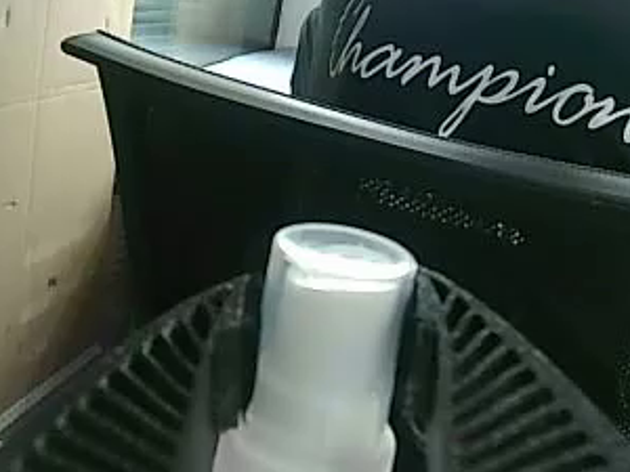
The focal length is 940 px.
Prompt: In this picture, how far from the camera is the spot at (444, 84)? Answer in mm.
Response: Roughly 732 mm.

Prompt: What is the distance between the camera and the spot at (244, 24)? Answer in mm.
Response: Roughly 1873 mm.

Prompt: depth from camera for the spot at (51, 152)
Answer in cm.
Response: Roughly 133.5 cm.

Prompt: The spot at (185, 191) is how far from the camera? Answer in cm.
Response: Roughly 58.2 cm.

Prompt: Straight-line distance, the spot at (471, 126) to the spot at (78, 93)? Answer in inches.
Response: Roughly 31.2 in.

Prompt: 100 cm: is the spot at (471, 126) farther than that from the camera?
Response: No.

